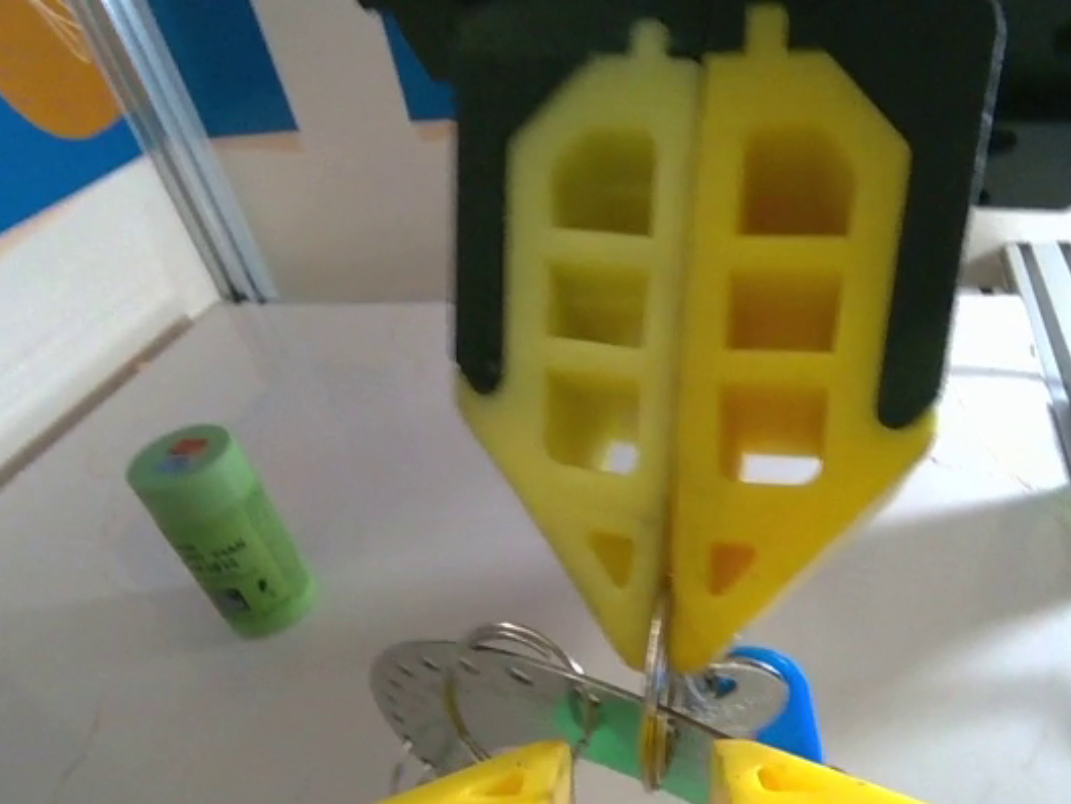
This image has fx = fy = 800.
What's the span of the upright green cylinder along its longest direction in meters? Digits only.
Answer: 0.115
Quick one: depth of the round metal tag in meters? Digits only.
Answer: 0.112
